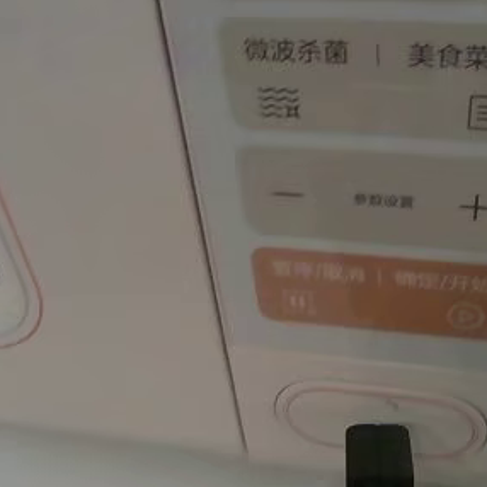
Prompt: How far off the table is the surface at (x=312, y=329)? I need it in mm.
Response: Its height is 78 mm.

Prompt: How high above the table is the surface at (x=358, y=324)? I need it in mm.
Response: It's 81 mm up.

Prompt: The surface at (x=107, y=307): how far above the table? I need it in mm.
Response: It's 77 mm up.

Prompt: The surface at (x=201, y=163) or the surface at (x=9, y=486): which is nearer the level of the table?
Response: It's the surface at (x=9, y=486).

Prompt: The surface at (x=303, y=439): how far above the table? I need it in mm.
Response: It's 33 mm up.

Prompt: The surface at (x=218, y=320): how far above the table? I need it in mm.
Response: Its height is 77 mm.

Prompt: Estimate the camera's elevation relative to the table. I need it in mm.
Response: It's 197 mm up.

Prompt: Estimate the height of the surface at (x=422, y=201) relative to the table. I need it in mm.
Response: It's 117 mm up.

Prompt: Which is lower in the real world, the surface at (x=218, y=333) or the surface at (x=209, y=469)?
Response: The surface at (x=209, y=469) is lower.

